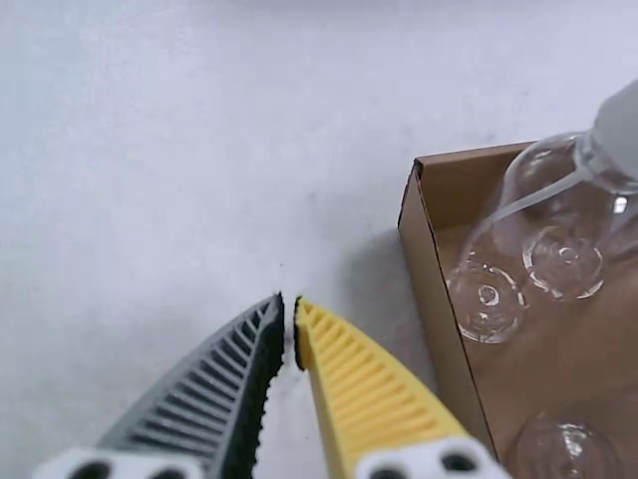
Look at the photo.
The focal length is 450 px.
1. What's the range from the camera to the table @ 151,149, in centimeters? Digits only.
24.0
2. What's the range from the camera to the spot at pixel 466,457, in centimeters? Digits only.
7.7
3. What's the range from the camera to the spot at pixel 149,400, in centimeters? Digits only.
8.9
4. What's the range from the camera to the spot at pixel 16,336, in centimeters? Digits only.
19.1
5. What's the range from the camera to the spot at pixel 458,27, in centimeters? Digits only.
28.6
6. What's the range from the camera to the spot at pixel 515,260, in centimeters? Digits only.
20.3
